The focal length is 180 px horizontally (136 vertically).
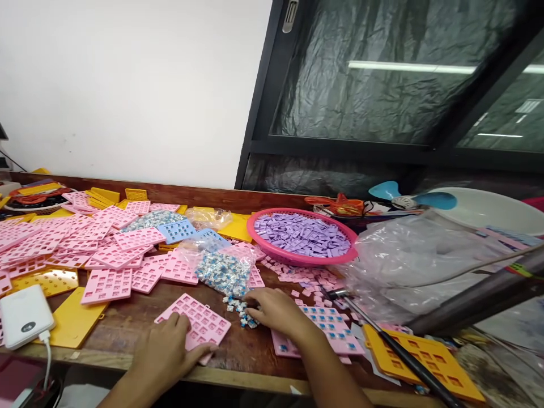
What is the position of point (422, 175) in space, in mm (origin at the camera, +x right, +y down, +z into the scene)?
(637, -169, 1104)

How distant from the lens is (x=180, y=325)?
30.0 centimetres

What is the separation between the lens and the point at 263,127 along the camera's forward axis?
751 mm

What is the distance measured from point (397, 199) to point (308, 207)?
329 millimetres

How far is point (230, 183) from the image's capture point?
1018 millimetres

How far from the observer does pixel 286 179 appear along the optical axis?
3.289ft

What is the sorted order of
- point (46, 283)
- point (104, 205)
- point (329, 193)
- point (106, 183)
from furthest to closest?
point (329, 193), point (106, 183), point (104, 205), point (46, 283)

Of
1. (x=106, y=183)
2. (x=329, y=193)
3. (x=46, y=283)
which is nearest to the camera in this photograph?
(x=46, y=283)

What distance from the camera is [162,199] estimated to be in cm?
77.7

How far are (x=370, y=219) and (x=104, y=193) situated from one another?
1175mm

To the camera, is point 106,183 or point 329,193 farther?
point 329,193

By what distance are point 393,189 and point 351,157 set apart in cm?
24.9

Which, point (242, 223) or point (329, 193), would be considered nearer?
point (242, 223)

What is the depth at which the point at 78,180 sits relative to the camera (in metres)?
0.62

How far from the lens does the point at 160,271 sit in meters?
0.43

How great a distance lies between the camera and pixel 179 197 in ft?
2.59

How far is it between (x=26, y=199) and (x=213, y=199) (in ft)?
2.59

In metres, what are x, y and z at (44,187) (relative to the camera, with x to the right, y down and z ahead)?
(-0.964, -0.097, 0.504)

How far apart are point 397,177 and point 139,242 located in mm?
1223

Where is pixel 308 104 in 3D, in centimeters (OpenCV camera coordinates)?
(13.4, -52.9, 82.2)

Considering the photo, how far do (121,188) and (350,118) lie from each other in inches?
42.54

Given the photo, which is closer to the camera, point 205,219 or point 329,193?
point 205,219

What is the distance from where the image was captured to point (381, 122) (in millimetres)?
911
